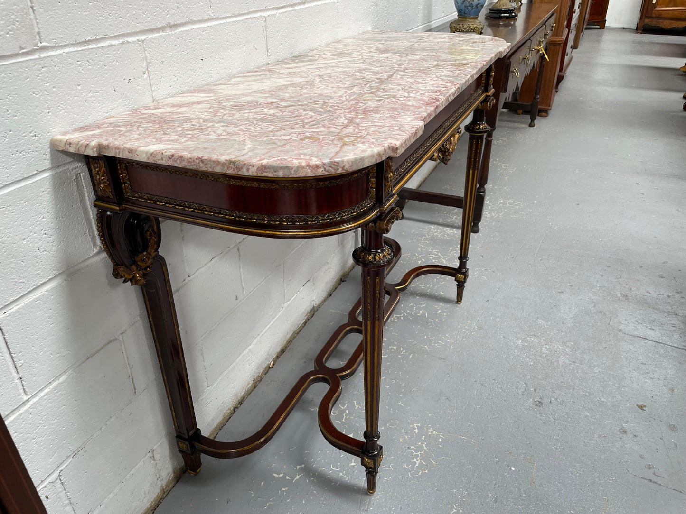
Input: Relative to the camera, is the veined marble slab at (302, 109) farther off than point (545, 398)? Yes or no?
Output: No
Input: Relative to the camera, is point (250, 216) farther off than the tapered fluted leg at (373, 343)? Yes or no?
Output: No
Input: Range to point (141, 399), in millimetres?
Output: Approx. 1756 millimetres
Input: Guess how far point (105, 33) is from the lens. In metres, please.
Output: Approx. 1.46 metres
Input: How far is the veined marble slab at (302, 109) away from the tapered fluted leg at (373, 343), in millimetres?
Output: Approx. 577 millimetres
